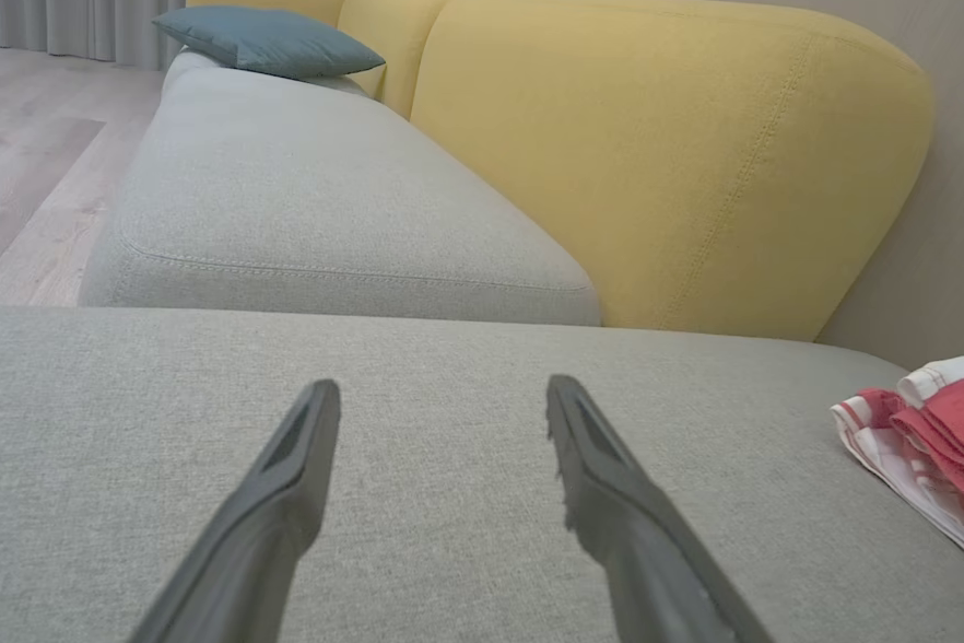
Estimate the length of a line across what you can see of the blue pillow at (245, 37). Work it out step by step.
True span: about 65.2 cm
Opposite edges: (154, 22), (383, 60)
Span in the image = sqrt((383 - 154)^2 + (60 - 22)^2) = 232 px
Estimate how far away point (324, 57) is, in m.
1.459
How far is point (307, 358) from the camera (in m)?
0.298
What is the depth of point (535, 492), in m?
0.237
